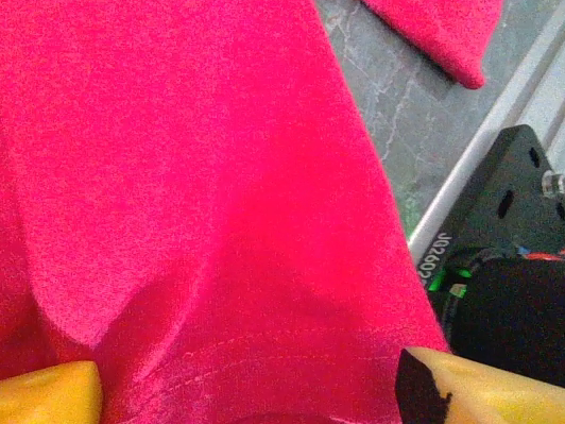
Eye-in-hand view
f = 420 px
From the camera's view, relative to the black base bracket at <517, 200>, the double-stitched hem at <257, 370> is on the left.
toward the double-stitched hem at <257, 370>, the camera-relative depth direction for the black base bracket at <517, 200>: closer
In this shot, the vertical image direction of the black base bracket at <517, 200> with respect to the double-stitched hem at <257, 370> is up.
